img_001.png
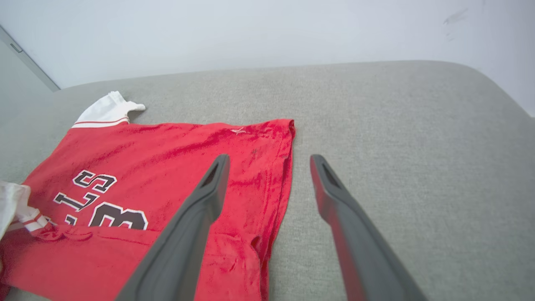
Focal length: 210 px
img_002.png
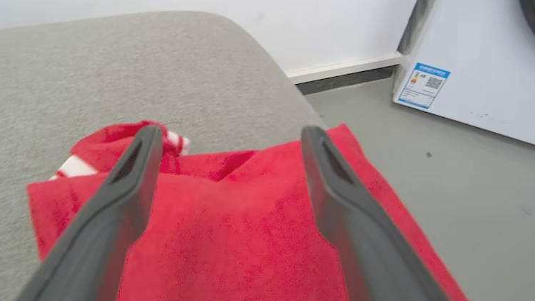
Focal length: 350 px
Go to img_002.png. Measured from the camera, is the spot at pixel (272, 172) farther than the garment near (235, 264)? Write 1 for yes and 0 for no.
1
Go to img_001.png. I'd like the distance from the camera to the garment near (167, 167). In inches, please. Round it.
Looks like 10 inches.
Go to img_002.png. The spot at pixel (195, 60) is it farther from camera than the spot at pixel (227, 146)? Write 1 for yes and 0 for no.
1
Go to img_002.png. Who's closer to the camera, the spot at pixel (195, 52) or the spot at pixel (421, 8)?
The spot at pixel (195, 52), it seems.
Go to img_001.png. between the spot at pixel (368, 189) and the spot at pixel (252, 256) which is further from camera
the spot at pixel (368, 189)
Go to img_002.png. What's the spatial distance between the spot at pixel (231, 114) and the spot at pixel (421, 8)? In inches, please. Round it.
Around 29 inches, point to point.
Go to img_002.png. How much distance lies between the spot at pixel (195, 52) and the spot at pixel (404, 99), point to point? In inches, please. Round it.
27 inches or so.
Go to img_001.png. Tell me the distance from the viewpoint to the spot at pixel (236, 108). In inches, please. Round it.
Maybe 13 inches.
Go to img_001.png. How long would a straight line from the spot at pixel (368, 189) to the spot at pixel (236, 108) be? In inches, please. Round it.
Just about 9 inches.
